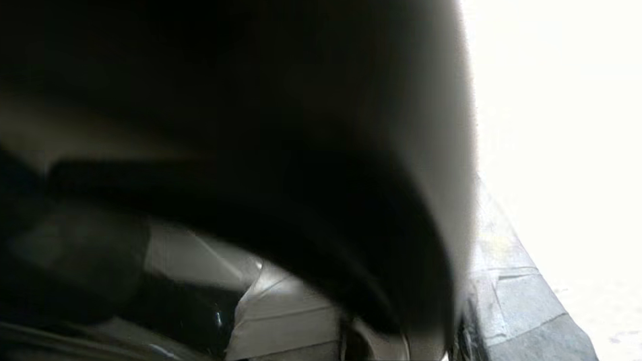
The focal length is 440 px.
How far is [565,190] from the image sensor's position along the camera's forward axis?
24.6cm

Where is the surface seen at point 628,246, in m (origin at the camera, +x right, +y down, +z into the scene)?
(0.171, 0.037, 0.229)

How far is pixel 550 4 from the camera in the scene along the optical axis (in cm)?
31.2

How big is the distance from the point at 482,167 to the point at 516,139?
0.03 metres

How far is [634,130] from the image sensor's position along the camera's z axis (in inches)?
10.26

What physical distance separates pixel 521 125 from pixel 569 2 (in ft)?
0.41

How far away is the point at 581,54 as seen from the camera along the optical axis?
290mm

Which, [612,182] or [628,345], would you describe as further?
[612,182]

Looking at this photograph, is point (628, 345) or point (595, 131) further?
point (595, 131)

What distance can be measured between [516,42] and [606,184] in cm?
11.7

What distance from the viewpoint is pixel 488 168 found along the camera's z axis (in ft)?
0.84

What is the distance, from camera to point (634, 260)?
225 millimetres

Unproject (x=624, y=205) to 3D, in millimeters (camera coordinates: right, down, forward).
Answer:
(176, 14, 239)

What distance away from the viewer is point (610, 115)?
267 millimetres

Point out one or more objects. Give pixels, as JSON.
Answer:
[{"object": "dark handle", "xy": [319, 136]}]

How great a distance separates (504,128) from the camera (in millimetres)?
266

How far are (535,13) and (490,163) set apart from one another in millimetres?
136
